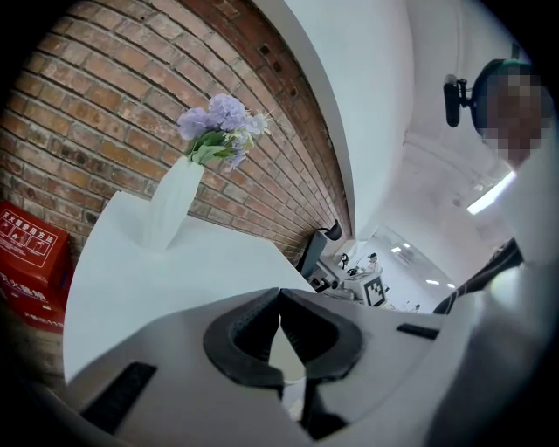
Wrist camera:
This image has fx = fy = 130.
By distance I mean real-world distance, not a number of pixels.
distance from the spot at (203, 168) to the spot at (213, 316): 245 mm
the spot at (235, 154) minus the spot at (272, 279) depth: -283 mm
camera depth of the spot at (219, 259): 380 mm
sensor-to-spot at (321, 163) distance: 751 mm
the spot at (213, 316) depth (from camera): 61 mm
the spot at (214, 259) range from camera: 362 mm
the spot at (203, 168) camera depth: 218 mm
